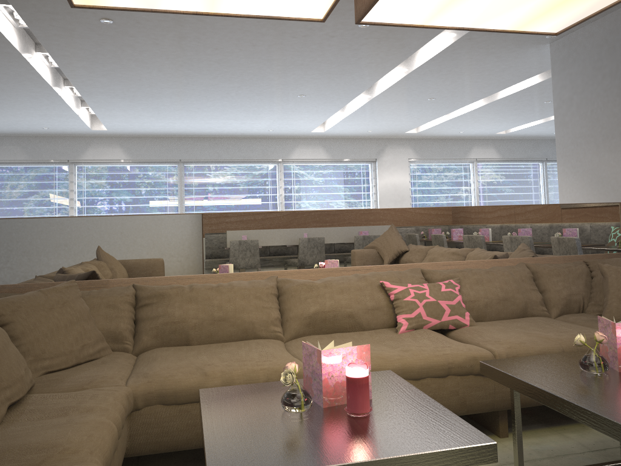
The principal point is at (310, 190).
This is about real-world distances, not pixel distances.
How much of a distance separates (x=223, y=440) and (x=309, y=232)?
1.71 meters

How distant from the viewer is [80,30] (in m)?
4.19

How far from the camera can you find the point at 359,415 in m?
1.43

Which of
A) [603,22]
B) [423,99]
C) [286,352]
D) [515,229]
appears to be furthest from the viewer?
[423,99]

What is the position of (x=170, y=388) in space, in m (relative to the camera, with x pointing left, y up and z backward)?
(0.51, -0.71, -1.93)

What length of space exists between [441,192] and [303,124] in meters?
3.51

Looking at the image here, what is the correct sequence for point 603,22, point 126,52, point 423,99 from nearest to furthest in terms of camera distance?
point 603,22, point 126,52, point 423,99

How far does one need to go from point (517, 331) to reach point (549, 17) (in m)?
1.53

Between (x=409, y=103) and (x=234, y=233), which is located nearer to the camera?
(x=234, y=233)

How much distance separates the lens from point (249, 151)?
9431 mm

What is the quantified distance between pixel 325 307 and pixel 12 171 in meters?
7.88

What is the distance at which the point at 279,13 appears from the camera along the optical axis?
2473 millimetres

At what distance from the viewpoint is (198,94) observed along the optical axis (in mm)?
6297

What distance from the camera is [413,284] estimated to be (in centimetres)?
270

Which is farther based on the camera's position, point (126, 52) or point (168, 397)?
point (126, 52)

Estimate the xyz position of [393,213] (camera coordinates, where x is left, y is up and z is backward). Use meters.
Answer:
(-0.48, -0.13, -3.08)

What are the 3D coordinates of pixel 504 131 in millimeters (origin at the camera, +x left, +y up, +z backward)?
(-3613, 1092, -9965)

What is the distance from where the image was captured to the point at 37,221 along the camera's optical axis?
2645 mm

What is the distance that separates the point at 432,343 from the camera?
2330mm

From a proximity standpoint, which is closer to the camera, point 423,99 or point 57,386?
point 57,386

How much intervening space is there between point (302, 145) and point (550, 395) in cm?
824

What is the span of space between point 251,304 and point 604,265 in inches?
71.6

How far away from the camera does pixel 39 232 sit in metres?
2.64
